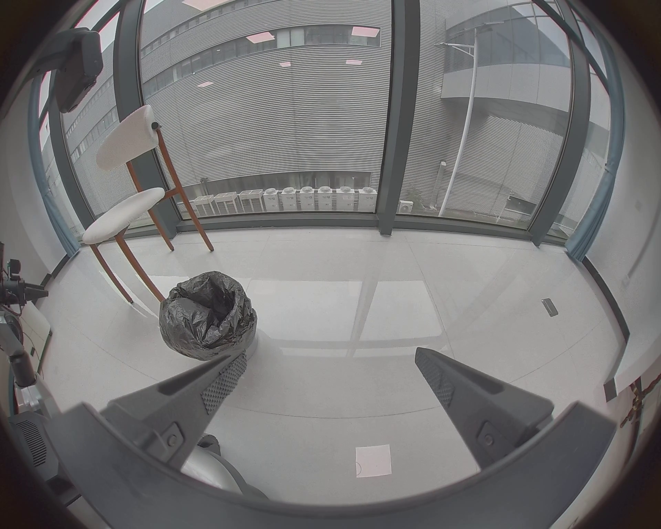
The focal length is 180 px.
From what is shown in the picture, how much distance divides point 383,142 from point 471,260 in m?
0.771

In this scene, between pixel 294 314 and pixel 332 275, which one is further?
pixel 332 275

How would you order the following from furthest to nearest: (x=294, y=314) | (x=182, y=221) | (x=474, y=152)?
(x=182, y=221) → (x=474, y=152) → (x=294, y=314)

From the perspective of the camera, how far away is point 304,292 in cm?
68.2

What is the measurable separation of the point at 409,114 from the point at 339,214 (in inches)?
24.90

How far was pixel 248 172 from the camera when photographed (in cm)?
90.1

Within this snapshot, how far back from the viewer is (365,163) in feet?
2.867

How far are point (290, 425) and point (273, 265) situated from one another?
2.042 ft

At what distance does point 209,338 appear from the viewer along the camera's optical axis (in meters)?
0.315

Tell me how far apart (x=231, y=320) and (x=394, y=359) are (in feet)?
1.540

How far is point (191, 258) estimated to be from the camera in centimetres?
84.5

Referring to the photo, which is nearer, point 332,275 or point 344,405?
point 344,405

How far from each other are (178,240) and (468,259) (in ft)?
5.814

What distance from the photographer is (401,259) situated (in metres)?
0.796

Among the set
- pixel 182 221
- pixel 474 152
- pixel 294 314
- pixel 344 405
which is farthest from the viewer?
pixel 182 221

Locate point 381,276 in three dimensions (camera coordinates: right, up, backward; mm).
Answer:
(218, -43, -726)

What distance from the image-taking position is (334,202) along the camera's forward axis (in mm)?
1025

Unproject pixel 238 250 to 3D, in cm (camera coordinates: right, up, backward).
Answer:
(-48.5, 8.6, -88.1)

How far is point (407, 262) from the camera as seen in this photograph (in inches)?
30.61

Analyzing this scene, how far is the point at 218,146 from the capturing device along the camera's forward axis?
30.88 inches

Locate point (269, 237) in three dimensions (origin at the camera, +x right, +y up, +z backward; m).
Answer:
(-0.332, 0.158, -0.946)

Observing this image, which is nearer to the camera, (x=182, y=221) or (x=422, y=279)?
(x=422, y=279)

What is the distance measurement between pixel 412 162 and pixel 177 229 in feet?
5.271
